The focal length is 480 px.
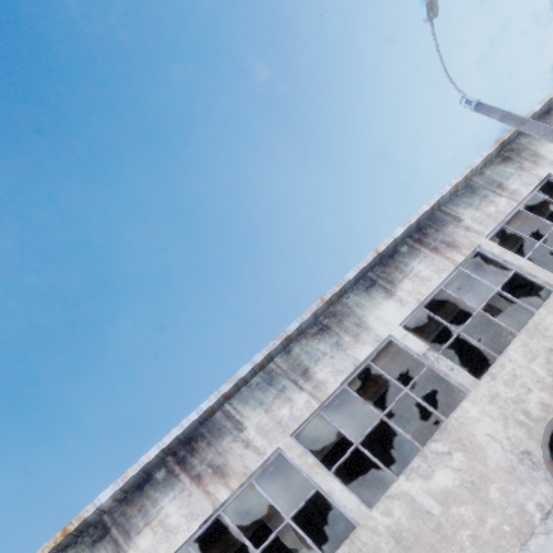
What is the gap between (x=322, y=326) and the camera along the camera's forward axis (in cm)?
1323

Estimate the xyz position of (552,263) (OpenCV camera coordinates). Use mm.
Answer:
(19271, -877, 30977)

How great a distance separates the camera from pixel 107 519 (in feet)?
37.1

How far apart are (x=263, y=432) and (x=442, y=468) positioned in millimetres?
4331

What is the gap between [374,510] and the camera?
32.3 feet

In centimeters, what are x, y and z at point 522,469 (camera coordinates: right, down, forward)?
(539, 426, 954)

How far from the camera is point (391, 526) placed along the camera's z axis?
9.56 m

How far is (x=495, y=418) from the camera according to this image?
10.4 m

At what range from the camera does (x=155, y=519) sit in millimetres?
11007

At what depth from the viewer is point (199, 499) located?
11.0 meters

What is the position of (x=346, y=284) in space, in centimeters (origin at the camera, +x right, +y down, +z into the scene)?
(205, 28, 1352)

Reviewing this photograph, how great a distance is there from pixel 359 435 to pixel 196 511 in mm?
12068

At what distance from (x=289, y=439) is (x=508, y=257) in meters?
8.07

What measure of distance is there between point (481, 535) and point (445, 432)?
7.56 ft

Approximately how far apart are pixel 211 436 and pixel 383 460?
678 inches

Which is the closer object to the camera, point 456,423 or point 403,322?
point 456,423

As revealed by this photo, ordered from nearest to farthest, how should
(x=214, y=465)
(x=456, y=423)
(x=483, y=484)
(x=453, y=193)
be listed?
(x=483, y=484) → (x=456, y=423) → (x=214, y=465) → (x=453, y=193)

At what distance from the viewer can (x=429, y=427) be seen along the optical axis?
28.5 meters

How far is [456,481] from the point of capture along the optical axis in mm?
9763

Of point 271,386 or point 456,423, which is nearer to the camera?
point 456,423

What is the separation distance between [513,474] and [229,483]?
6411 millimetres

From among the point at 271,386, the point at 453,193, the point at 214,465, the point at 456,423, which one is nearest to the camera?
the point at 456,423
